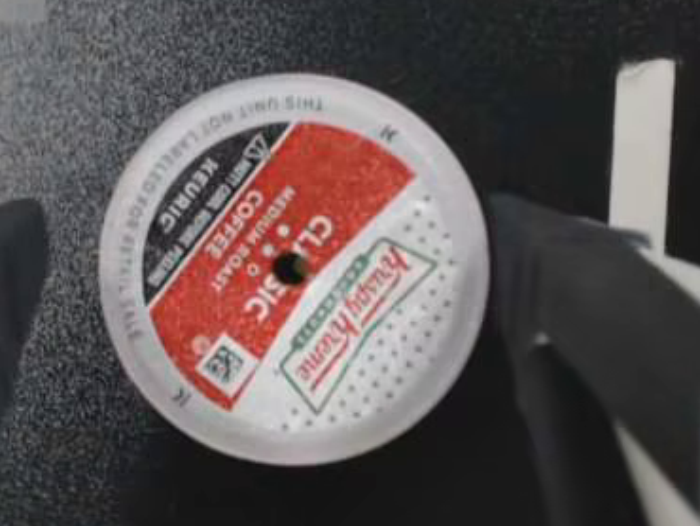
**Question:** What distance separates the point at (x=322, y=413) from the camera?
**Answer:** 15.6 centimetres

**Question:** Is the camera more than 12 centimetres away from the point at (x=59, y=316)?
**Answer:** yes

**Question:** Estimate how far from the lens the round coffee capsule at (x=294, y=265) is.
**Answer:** 15.7 centimetres

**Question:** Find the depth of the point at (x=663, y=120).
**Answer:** 19.6 centimetres

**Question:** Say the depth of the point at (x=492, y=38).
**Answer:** 19.5 centimetres

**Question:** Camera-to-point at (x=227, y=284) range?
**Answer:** 15.6 centimetres

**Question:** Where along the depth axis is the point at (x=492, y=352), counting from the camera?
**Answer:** 19.6 centimetres

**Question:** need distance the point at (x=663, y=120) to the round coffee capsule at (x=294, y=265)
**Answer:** 7.3 centimetres

